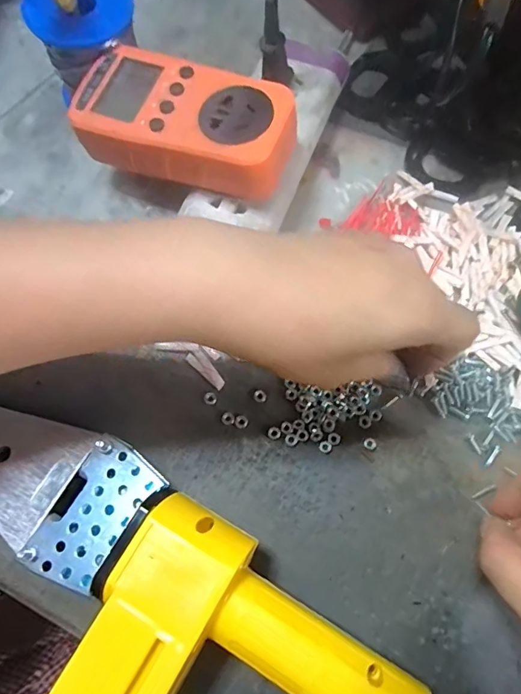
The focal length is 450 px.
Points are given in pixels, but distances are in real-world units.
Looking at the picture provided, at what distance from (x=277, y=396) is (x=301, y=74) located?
8.69 inches

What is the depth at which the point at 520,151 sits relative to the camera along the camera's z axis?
1.050 ft

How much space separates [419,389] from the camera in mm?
270

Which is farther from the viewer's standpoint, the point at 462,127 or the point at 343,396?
the point at 462,127

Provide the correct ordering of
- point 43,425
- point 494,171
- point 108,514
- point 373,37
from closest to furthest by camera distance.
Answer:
point 108,514
point 43,425
point 494,171
point 373,37

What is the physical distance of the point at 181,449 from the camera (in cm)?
26.2

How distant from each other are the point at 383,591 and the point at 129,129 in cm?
29.4

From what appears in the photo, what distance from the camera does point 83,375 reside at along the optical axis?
0.922 feet

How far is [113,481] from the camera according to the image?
0.230 meters

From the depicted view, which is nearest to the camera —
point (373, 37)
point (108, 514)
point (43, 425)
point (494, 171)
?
point (108, 514)

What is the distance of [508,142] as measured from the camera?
0.322 metres

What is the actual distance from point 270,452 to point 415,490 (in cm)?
8.7

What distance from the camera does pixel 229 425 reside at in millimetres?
265

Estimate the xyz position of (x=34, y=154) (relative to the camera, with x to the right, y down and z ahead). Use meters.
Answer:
(-0.158, -0.134, 0.331)

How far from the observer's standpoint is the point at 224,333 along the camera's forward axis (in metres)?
0.169

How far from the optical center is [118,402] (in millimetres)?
276

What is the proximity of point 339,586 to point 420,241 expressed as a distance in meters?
0.217

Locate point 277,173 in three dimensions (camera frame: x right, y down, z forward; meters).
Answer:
(0.011, -0.103, 0.274)

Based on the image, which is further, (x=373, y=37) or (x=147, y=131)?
(x=373, y=37)

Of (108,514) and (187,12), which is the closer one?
(108,514)

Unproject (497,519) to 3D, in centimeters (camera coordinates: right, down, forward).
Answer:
(11.7, 8.6, 21.5)

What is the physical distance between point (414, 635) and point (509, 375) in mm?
158

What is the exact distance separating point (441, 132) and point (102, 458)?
317mm
